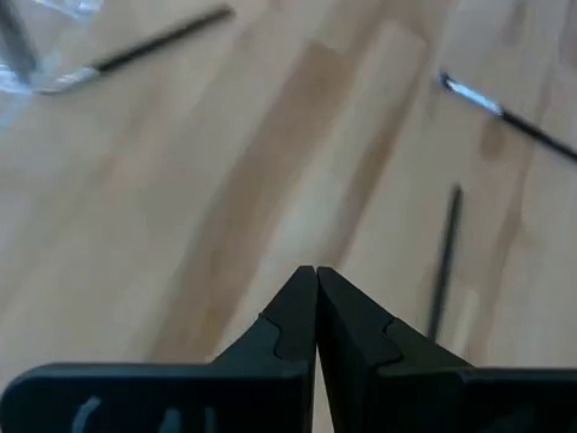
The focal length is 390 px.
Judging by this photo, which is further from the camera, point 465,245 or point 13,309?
point 465,245

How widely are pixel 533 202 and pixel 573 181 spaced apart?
0.138ft

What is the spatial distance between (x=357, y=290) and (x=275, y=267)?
144 mm

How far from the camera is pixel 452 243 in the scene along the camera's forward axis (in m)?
0.252

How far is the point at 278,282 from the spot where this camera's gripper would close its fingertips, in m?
0.121

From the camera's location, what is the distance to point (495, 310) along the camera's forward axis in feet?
0.798

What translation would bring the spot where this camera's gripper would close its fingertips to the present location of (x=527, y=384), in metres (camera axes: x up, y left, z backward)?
(0.005, -0.013, 0.074)

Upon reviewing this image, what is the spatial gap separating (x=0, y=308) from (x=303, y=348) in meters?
0.208

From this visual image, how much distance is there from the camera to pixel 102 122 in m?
0.240

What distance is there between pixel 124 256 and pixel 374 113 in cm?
18.8

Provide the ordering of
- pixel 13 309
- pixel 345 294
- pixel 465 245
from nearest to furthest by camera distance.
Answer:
pixel 345 294 < pixel 13 309 < pixel 465 245

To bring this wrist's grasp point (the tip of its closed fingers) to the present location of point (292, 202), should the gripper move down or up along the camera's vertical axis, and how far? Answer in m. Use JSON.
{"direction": "up", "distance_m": 0.029}

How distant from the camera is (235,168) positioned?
9.63 inches

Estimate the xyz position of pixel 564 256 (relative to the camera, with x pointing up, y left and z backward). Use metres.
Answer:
(-0.027, -0.187, -0.263)

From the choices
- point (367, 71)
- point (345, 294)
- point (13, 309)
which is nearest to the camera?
point (345, 294)

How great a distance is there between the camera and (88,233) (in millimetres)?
219

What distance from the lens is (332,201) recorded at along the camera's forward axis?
24.8 cm

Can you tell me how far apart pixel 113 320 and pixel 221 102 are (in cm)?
14.9

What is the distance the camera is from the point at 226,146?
24.9cm

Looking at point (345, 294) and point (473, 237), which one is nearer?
point (345, 294)

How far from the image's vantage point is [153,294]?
215mm

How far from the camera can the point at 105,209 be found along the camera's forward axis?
0.736 feet

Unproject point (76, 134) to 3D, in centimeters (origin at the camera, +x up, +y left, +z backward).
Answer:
(5.0, 12.9, -23.5)

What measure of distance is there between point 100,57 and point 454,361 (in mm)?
275

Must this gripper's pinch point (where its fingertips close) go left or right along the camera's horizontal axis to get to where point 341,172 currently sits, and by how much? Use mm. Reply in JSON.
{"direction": "right", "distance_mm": 26}

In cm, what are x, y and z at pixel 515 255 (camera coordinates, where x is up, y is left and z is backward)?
(-2.6, -15.0, -25.7)

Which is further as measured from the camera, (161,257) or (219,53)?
(219,53)
